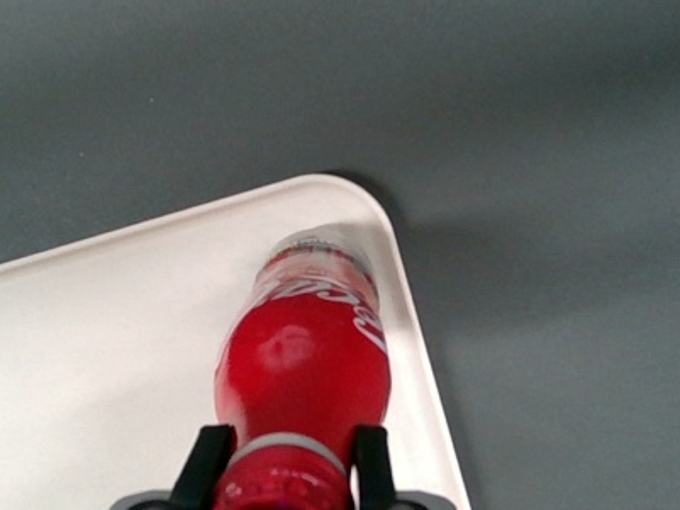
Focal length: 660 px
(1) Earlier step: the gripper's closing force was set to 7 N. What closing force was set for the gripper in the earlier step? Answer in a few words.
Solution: 7 N
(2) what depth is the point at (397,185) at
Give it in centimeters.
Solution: 28.9cm
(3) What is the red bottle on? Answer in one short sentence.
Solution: The red bottle is on a white tray.
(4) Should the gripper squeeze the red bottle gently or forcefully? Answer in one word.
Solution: Gently
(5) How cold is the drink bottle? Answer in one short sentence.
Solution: I can't tell the bottle's temperature from the photo.
